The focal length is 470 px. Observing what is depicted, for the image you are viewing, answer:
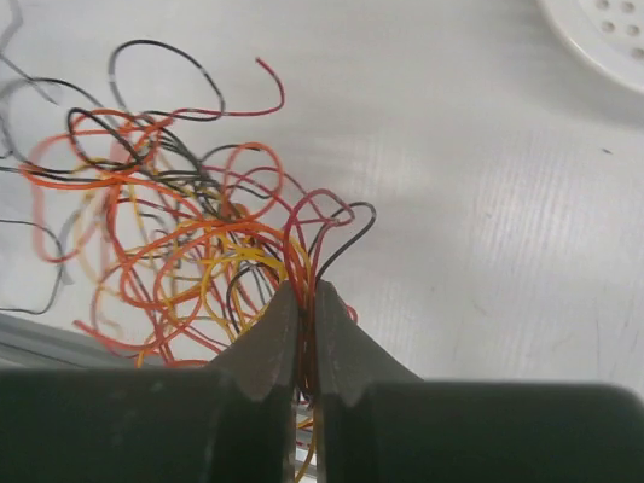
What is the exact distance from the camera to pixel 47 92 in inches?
13.58

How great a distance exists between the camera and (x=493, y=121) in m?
0.274

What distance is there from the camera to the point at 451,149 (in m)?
0.281

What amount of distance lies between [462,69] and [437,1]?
0.138 ft

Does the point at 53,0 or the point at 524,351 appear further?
the point at 53,0

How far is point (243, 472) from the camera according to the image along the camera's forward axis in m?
0.048

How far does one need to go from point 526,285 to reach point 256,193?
0.177 metres

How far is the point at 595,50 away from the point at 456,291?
14.9cm

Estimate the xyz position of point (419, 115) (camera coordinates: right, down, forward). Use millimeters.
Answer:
(58, -76, 283)

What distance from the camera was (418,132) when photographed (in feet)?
0.932

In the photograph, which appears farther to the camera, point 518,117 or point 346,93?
point 346,93

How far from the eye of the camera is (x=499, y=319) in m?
0.285

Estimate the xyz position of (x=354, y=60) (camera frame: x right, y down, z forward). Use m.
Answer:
(0.020, -0.111, 0.289)

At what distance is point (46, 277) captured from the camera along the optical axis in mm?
364

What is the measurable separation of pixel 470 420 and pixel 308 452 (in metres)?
0.299

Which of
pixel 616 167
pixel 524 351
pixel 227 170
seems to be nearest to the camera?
pixel 616 167

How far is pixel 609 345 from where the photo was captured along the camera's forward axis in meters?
0.273

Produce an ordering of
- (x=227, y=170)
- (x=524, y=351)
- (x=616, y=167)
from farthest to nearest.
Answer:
(x=227, y=170)
(x=524, y=351)
(x=616, y=167)

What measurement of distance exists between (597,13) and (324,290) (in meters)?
0.234

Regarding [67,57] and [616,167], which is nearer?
[616,167]

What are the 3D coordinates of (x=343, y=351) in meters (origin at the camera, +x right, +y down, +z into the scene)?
(0.004, 0.021, 0.089)

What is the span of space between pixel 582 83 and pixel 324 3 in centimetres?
15.7

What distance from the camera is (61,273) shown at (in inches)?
14.16
